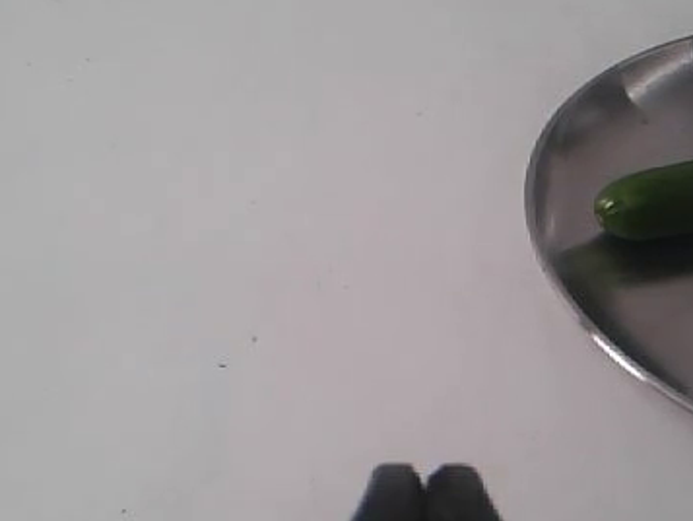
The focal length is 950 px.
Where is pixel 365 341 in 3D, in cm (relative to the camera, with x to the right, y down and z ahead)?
(0.7, 2.7, 32.0)

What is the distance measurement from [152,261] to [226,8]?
0.737ft

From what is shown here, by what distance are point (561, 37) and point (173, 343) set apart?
0.871ft

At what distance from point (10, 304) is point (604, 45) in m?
0.299

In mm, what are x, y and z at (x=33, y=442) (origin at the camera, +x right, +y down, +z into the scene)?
(-95, 56, 300)

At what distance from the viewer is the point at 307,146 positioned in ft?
1.374

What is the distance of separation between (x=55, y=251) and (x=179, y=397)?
0.101 m

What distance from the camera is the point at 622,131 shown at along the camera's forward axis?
398 mm

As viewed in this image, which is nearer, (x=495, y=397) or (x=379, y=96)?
(x=495, y=397)

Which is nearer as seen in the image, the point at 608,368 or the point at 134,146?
the point at 608,368

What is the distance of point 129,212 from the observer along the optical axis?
1.284 ft

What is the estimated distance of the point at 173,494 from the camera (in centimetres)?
27.8

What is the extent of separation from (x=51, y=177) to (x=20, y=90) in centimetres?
8.7

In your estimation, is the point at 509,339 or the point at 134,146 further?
the point at 134,146

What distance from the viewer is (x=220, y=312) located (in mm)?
339

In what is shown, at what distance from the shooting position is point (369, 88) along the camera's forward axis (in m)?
0.455

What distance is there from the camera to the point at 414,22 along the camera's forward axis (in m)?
0.508

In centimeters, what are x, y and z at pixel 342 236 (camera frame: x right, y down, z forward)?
(-0.1, -0.9, 36.7)

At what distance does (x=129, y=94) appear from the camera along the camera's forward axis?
1.544ft

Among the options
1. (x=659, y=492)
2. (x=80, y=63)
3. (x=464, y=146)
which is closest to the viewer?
(x=659, y=492)

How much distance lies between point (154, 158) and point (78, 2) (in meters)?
0.185

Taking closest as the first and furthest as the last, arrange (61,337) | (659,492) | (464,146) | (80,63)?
(659,492) < (61,337) < (464,146) < (80,63)

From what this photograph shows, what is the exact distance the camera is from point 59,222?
391 mm
